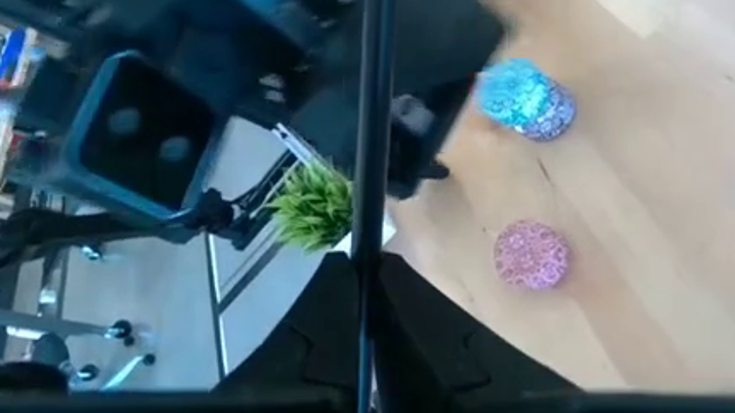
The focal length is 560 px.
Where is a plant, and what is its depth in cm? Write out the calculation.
Pixel: (311, 203)
Opposite edges: (306, 250), (313, 168)
Span in pixels = sqrt((313 - 306)^2 + (250 - 168)^2) = 82 px
Real span: about 9.8 cm
Distance from the camera = focal length * real span / span in pixels = 560 * 9.8 / 82 = 66.9 cm
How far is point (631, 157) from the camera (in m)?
0.49
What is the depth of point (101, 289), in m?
4.34
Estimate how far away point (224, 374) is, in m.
2.56
